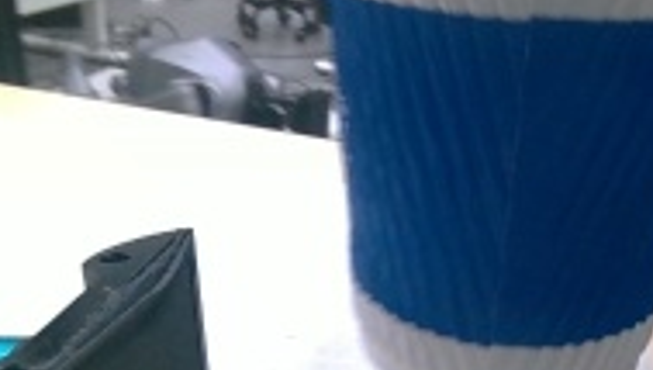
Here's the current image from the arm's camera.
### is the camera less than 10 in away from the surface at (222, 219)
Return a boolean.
false

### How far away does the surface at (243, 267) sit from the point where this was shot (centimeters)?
40.2 cm

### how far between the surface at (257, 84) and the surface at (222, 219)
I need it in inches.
64.0 in

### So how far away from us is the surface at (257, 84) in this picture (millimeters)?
2048 mm

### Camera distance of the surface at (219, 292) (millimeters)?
380 mm

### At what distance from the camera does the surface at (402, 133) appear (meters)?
0.108 m

